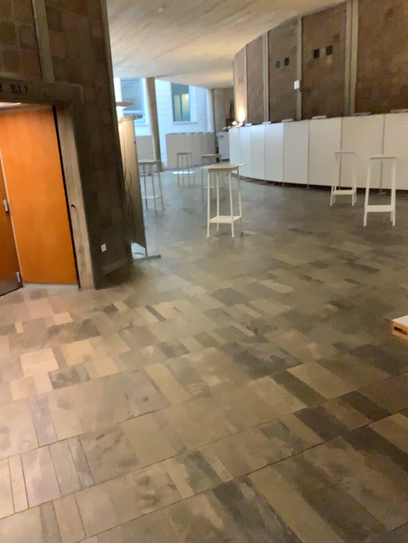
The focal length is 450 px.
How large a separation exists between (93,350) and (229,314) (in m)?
1.32

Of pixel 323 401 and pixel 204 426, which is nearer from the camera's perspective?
pixel 204 426

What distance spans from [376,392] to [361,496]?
922 mm

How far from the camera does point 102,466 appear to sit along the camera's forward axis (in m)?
2.39

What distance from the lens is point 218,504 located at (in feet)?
6.90

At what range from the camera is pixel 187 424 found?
2.70 meters

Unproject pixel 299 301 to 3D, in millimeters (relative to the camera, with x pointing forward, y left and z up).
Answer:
(4535, -965, -357)

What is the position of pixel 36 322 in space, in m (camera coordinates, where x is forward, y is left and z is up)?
(4.43, 1.63, -0.56)

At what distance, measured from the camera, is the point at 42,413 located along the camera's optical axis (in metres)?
2.88

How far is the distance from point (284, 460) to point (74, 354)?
2.00m

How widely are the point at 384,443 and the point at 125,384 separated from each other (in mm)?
1698

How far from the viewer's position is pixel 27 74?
4480mm

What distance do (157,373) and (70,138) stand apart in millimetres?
2789

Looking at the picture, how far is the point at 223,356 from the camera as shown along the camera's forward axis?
3518mm

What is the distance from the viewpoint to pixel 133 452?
249 centimetres

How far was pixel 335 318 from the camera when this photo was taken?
13.4 ft

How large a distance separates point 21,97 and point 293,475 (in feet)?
12.7

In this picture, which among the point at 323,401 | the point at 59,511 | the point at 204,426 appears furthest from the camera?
the point at 323,401

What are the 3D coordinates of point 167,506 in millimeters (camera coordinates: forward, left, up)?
(2107, 164, -1123)

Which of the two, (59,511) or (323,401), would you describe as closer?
(59,511)

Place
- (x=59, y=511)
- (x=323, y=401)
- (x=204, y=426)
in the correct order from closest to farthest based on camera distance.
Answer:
(x=59, y=511)
(x=204, y=426)
(x=323, y=401)

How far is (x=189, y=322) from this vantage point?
4.19m
